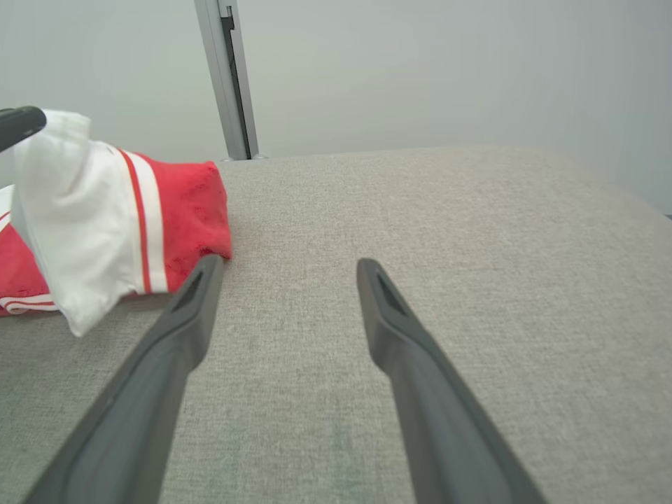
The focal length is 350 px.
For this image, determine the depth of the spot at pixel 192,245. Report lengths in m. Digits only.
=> 0.195
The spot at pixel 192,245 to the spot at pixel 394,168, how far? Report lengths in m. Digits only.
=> 0.235
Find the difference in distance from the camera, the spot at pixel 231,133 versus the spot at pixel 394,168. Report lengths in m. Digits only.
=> 0.290
